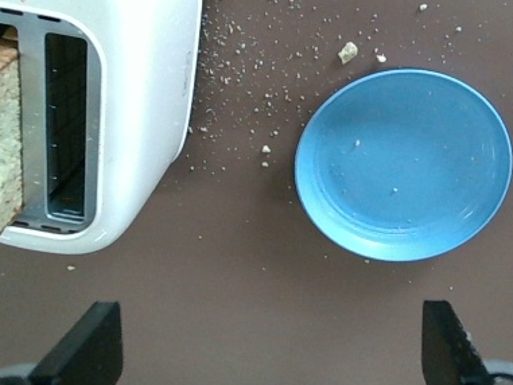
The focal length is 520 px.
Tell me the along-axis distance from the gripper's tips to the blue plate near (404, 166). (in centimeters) 33.1 cm
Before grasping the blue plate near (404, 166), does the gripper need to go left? No
